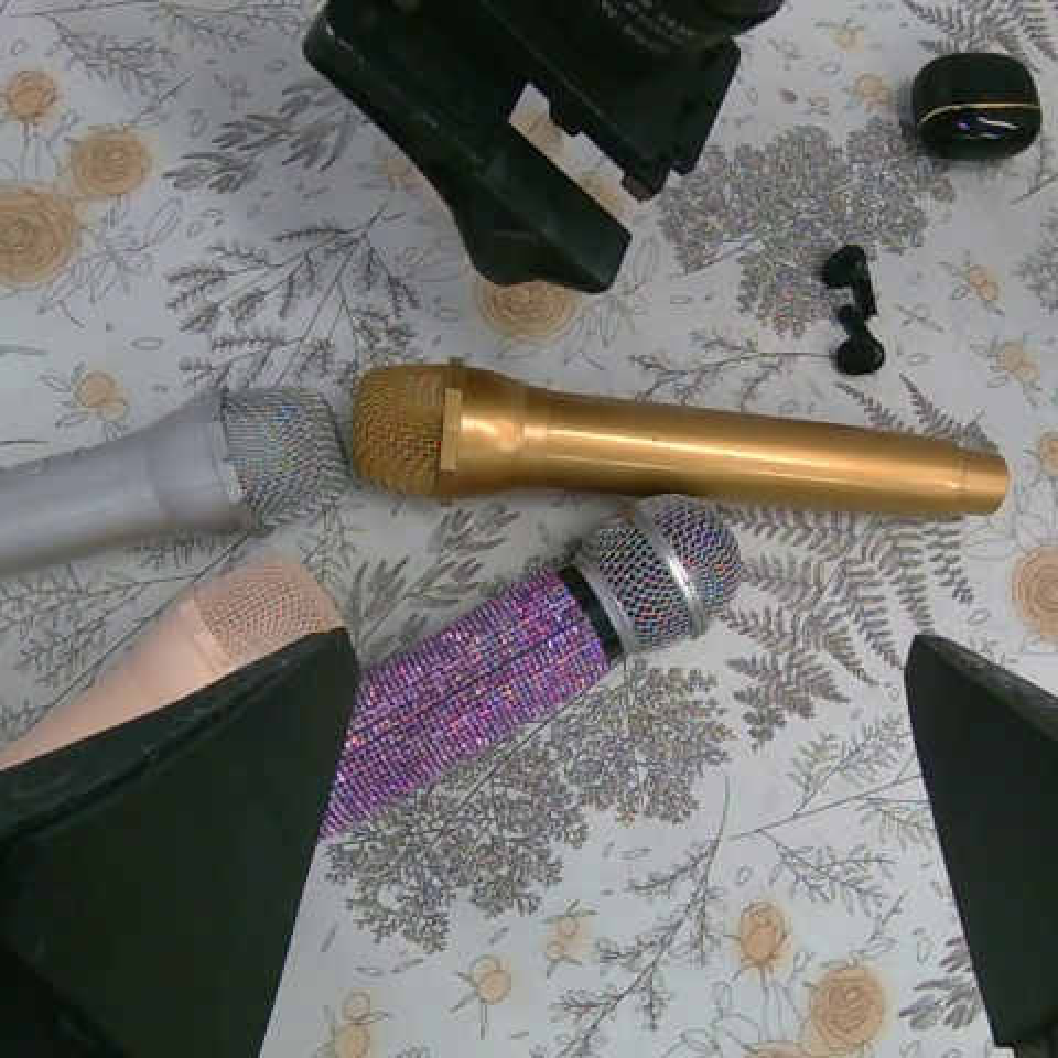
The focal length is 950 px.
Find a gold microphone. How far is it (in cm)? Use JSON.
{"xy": [461, 430], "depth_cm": 30.1}
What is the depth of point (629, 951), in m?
0.321
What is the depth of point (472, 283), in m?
0.360
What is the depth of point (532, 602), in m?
0.298
